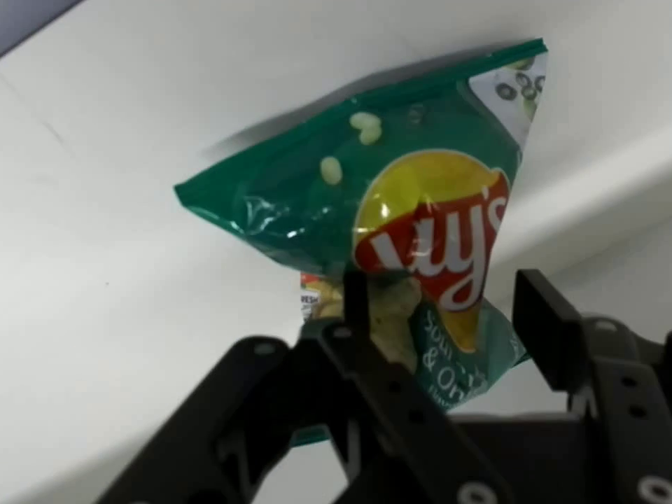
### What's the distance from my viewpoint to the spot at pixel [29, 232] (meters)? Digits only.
0.18

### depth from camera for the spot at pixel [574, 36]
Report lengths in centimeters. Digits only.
19

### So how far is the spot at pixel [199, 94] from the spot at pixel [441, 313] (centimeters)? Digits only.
10

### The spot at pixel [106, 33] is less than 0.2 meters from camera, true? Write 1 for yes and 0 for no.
1

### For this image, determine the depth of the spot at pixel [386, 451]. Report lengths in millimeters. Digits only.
85

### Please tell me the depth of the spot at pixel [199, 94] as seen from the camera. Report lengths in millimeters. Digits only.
151

